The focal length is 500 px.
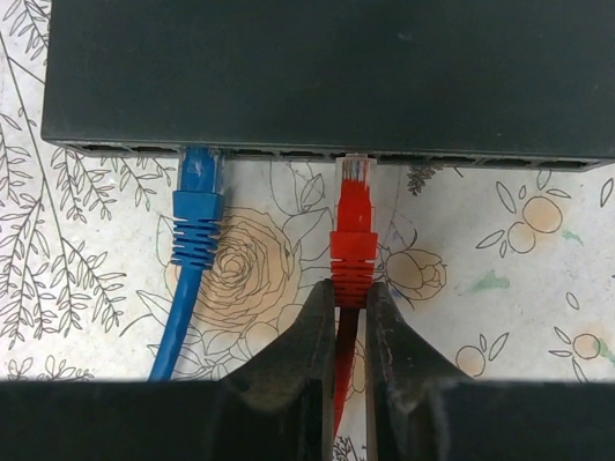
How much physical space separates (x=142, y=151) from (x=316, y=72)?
0.059 meters

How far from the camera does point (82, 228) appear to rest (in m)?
0.165

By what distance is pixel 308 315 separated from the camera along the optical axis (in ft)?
0.375

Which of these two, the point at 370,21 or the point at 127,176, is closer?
the point at 370,21

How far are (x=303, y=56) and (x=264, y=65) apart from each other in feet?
0.036

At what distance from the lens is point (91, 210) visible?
0.165 metres

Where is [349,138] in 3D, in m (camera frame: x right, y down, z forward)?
(0.011, -0.025, 0.133)

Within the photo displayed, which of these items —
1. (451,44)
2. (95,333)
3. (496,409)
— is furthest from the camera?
(95,333)

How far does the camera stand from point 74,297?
16.4 cm

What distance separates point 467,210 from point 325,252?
0.046 metres

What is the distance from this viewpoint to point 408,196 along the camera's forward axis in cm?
15.5

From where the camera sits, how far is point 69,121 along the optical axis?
5.56 inches

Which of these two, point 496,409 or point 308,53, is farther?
point 308,53

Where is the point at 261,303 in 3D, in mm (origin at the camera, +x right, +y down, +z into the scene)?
(-14, 23, 158)

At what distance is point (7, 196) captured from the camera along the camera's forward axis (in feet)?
0.552

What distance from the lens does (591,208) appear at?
5.87 inches

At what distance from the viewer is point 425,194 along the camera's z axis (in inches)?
6.09

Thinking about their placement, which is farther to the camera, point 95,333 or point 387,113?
point 95,333

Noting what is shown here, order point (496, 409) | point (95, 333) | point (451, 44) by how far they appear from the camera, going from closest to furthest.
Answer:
point (496, 409) < point (451, 44) < point (95, 333)

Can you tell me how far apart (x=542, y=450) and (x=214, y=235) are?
12.6 cm

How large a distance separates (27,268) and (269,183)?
0.268 ft

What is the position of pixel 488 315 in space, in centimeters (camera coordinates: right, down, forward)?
(5.6, 2.7, 15.1)

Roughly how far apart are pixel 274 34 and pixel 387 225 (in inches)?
2.55
